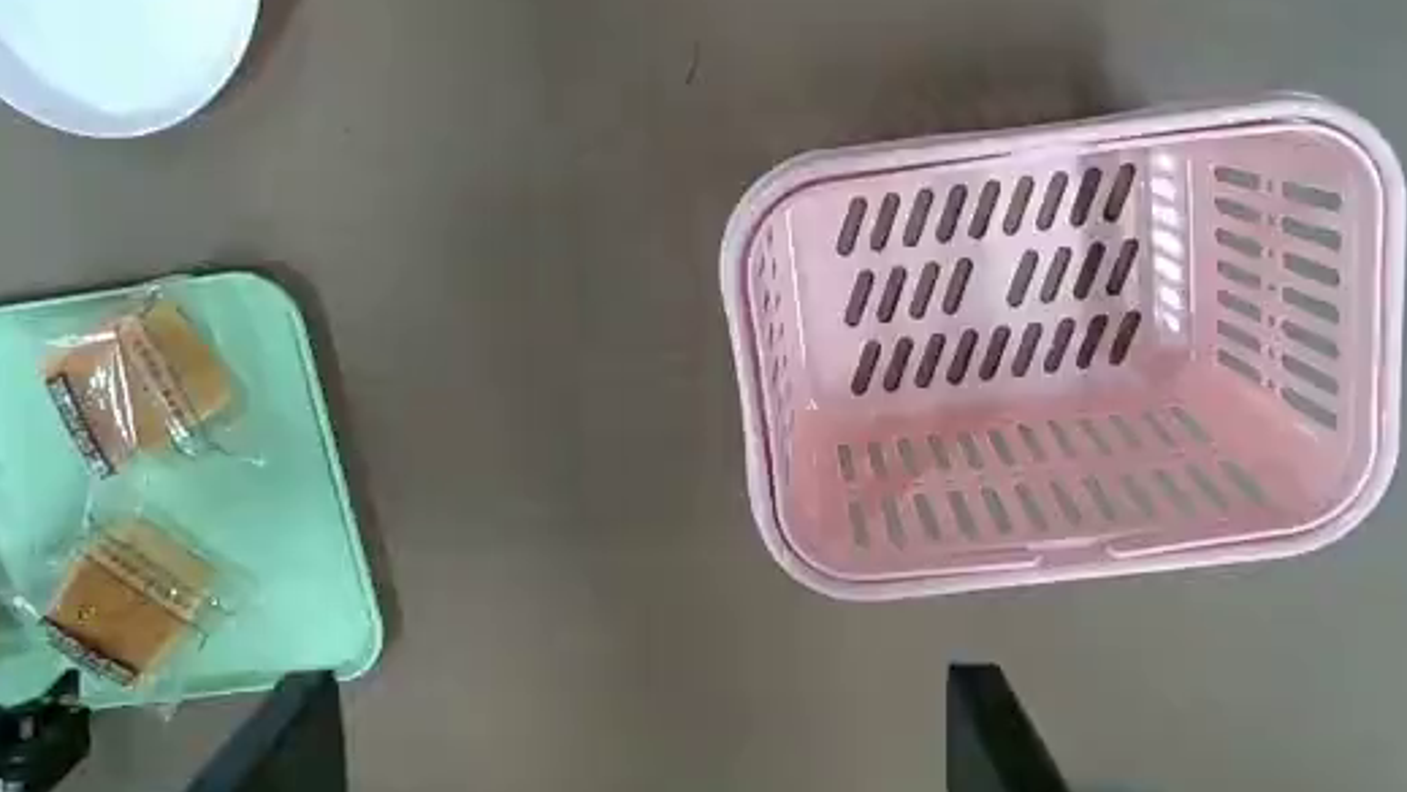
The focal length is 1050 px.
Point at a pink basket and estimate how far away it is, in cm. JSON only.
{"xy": [1061, 353], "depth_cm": 58.9}
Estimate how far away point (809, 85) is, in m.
0.560
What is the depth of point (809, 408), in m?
0.592
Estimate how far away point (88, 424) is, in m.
0.567
